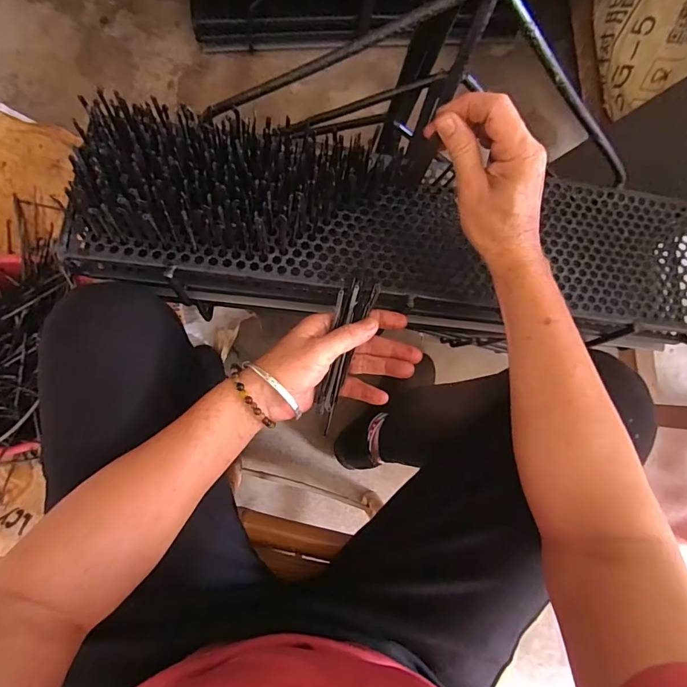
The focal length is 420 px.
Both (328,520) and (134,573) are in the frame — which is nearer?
(134,573)

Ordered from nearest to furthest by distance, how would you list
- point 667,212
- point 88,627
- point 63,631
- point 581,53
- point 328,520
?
1. point 63,631
2. point 88,627
3. point 667,212
4. point 328,520
5. point 581,53

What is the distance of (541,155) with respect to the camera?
29.3 cm

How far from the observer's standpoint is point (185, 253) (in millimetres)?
358

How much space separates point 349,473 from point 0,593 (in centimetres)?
59.1

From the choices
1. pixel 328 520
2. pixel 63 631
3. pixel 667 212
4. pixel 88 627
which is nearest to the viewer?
pixel 63 631

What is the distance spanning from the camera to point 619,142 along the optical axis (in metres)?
0.60

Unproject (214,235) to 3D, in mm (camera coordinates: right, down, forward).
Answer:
(-112, -91, 357)

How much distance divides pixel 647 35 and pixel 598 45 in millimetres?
94

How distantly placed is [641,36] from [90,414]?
3.150 ft

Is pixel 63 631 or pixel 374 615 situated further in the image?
pixel 374 615

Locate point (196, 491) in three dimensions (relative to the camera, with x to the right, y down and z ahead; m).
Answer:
(-0.116, 0.117, 0.319)

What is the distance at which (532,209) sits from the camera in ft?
1.03

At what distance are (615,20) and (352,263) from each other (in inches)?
30.28

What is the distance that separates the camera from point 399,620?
0.40 metres

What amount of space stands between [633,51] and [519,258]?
2.206 feet

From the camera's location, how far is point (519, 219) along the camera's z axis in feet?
1.02

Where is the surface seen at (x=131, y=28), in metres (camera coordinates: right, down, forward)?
(-0.410, -0.602, 0.808)

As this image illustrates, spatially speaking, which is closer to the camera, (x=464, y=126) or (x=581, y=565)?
(x=581, y=565)

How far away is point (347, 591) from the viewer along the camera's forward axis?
0.42 m

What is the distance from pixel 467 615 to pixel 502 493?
0.11 m

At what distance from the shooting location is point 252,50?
815mm

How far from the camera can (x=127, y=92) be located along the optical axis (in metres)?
0.79
